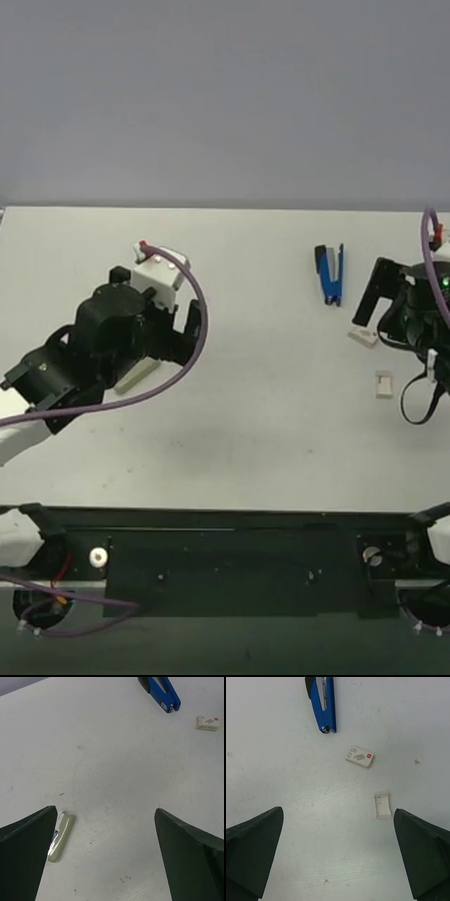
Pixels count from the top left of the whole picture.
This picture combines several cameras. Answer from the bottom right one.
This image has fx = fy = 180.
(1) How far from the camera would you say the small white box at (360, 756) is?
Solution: Estimated at 0.385 metres.
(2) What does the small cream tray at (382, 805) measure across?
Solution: 0.029 metres
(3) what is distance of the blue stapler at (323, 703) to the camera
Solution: It's 0.408 metres away.
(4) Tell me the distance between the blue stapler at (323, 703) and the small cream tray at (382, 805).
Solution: Roughly 0.261 metres in a straight line.
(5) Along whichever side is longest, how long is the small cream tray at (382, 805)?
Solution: It comes to about 0.053 metres.
